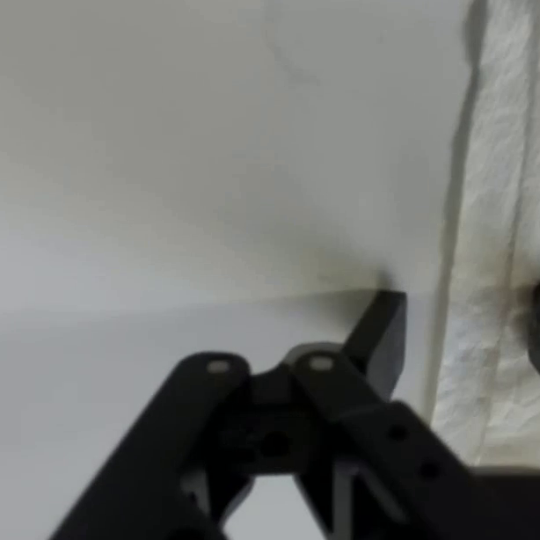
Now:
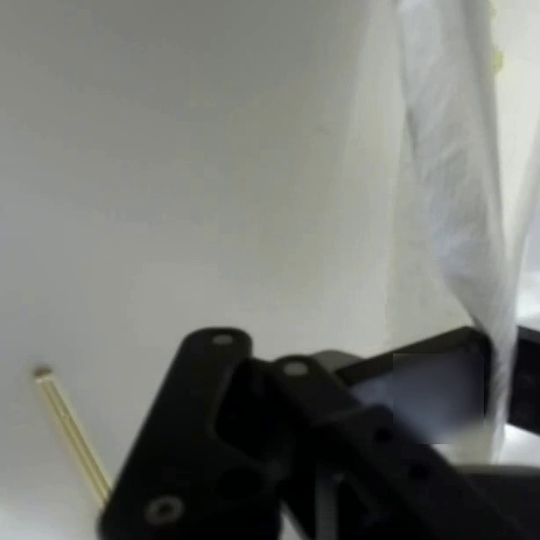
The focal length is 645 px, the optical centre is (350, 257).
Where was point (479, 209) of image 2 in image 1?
moved
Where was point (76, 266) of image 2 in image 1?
out of view
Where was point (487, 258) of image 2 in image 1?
moved
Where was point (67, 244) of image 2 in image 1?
out of view
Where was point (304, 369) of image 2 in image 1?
on the gripper
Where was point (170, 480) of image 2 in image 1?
on the gripper
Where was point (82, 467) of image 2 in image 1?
out of view
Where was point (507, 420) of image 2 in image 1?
on the gripper
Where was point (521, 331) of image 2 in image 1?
on the gripper
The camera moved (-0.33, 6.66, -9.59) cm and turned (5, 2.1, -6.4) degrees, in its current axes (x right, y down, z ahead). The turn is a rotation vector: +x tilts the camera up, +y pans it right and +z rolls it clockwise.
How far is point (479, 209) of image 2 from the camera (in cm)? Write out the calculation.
Match in image 1: it moved, so can't triangulate
Estimated depth: about 13.4 cm
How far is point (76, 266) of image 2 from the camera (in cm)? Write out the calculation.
Match in image 1: out of view, so can't triangulate
Estimated depth: about 26.6 cm
